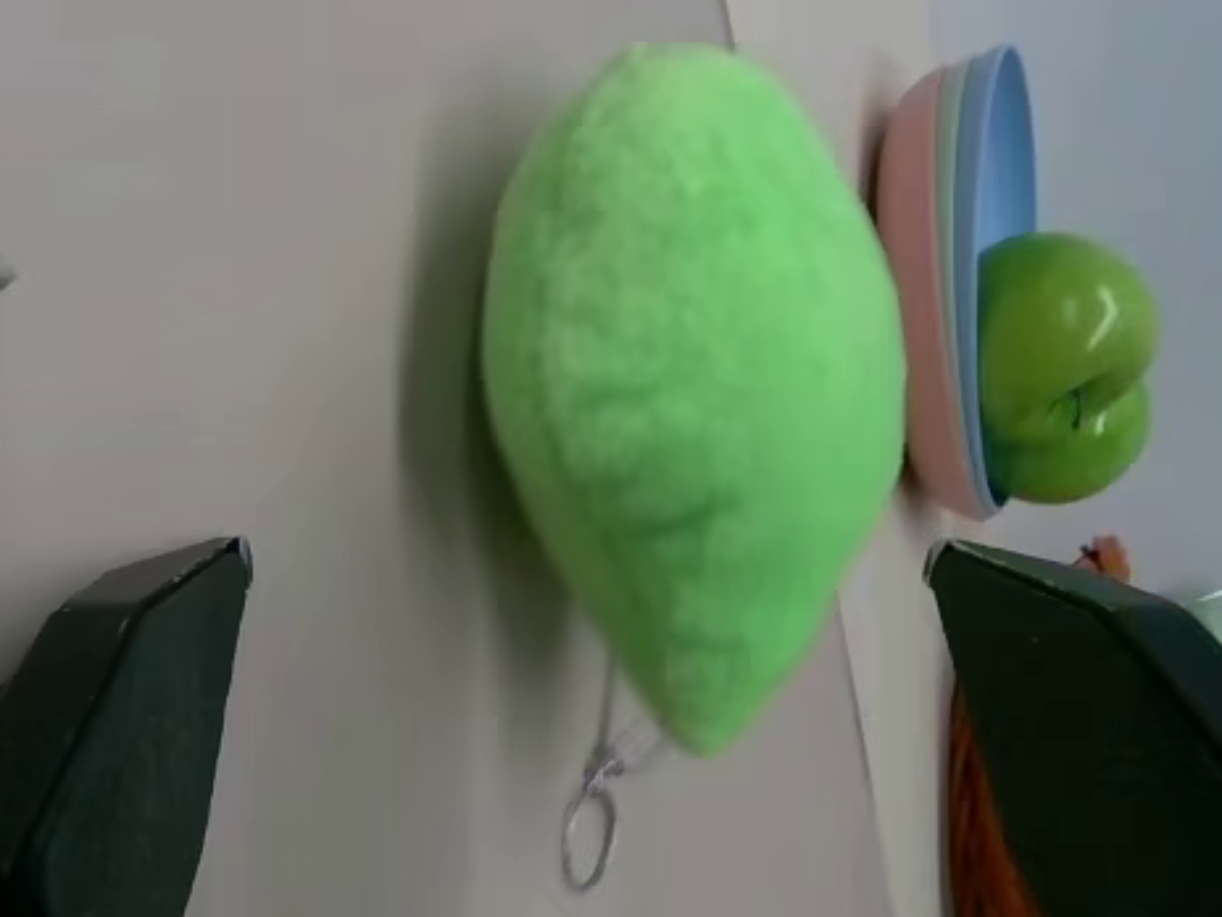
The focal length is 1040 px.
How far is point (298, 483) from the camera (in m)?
0.121
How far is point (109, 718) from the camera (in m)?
0.067
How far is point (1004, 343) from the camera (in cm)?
35.7
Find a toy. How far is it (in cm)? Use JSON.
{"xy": [696, 378], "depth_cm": 12.1}
